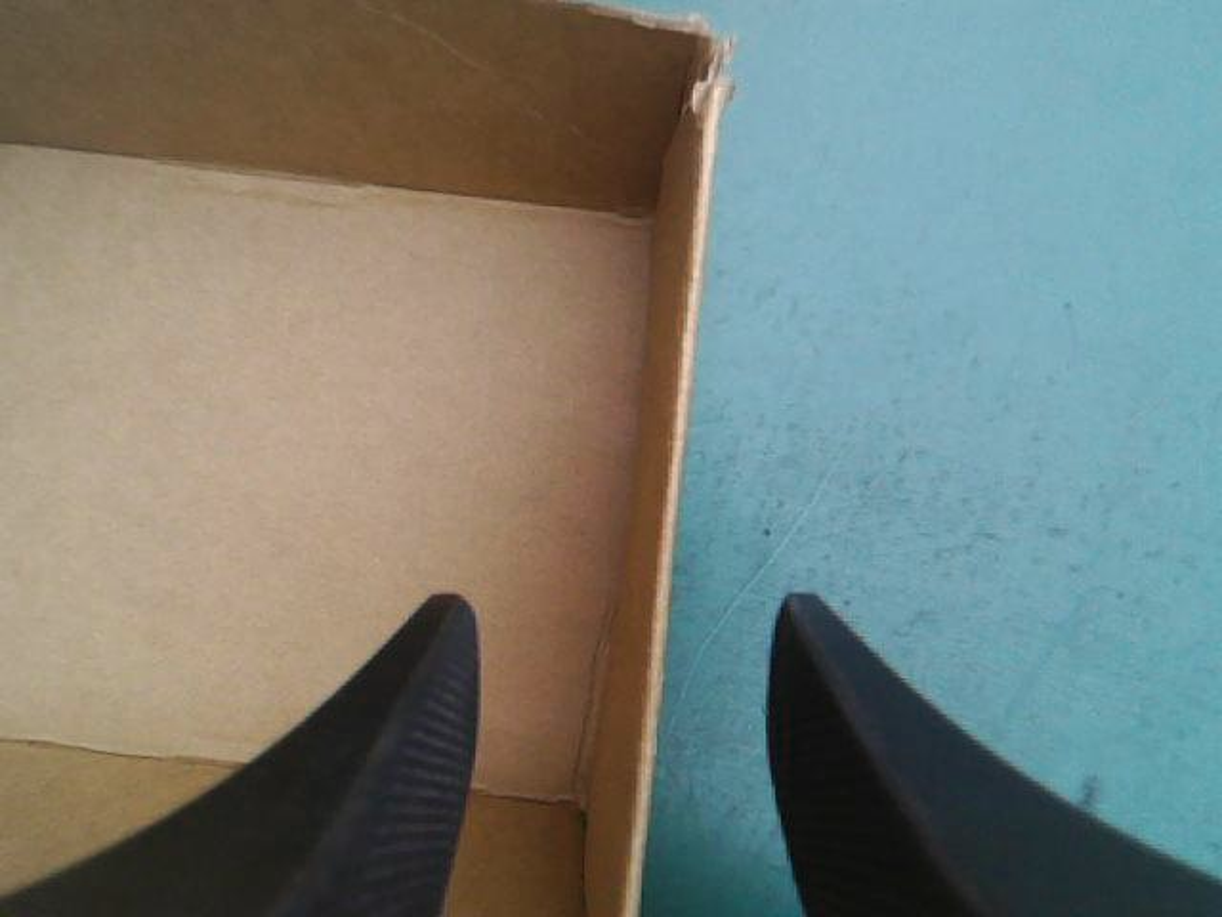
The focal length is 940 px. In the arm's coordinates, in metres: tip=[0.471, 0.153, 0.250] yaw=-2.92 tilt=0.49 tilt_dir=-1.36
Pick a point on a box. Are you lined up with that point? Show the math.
Box: pixel (350, 266)
Going straight down, the gripper lands at: (606, 589)
Error right in the picture ~ -0.081 m
Error up in the picture ~ 0.096 m
Picture right, in the arm's axes = (cos(yaw), sin(yaw)) = (cos(-2.92), sin(-2.92)) = (-0.976, -0.220)
Picture up, in the arm's axes = (-sin(yaw), cos(yaw)) = (0.220, -0.976)
Move = error right * picture right + error up * picture up = -0.081 * (-0.976, -0.220) + 0.096 * (0.220, -0.976) = (0.100, -0.076) m
Goal = tip + move = (0.471, 0.153) + (0.100, -0.076) = (0.571, 0.077) m
Distance to move = sqrt(0.100**2 + (-0.076)**2) = 0.126 m
Lined up (within 0.02 m)? 0.126 >= 0.02, so no
